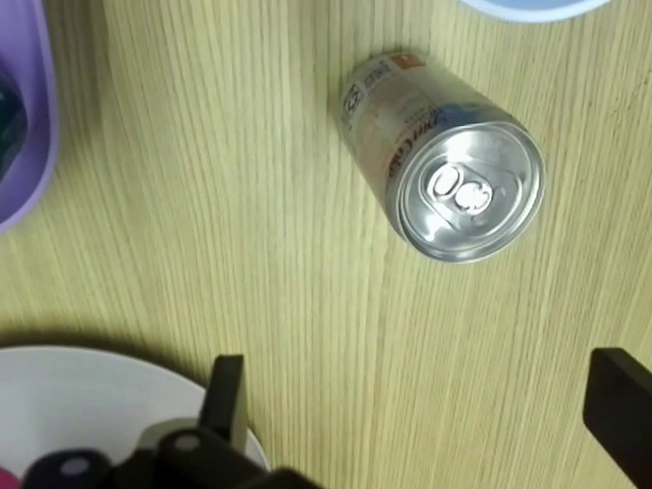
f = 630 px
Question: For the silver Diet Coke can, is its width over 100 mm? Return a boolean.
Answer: False

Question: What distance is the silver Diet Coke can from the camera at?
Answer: 213 mm

